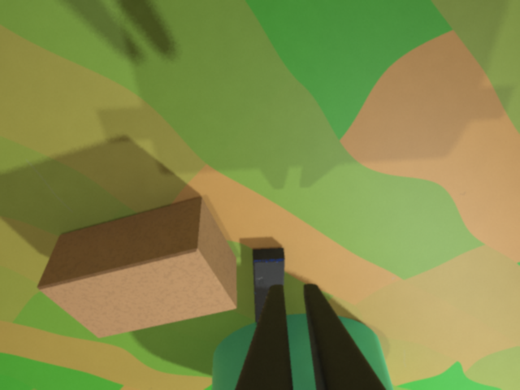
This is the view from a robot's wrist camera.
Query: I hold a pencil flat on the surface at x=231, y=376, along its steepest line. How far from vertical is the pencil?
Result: Around 0 deg
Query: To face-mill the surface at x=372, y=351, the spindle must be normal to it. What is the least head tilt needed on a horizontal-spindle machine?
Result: Around 0 deg
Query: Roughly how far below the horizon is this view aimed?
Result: Around 48 deg
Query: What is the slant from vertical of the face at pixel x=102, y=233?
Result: Around 0 deg
